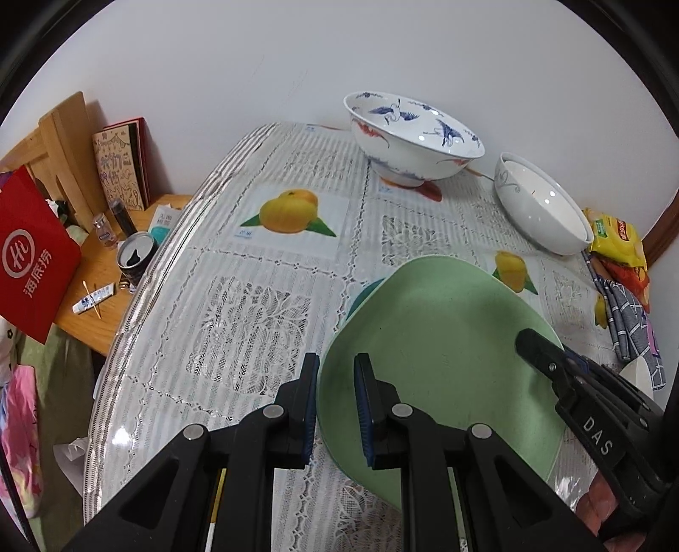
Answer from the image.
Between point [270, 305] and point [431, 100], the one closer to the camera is point [270, 305].
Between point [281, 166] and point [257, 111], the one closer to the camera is point [281, 166].
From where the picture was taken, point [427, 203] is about 28.8 centimeters away.
